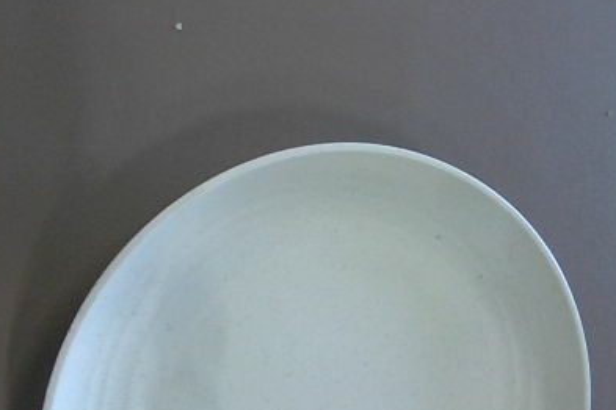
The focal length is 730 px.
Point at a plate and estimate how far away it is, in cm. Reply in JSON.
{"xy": [344, 315], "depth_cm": 29.1}
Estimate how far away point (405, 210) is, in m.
0.293
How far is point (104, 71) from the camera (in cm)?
26.2
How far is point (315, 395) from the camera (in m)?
0.288
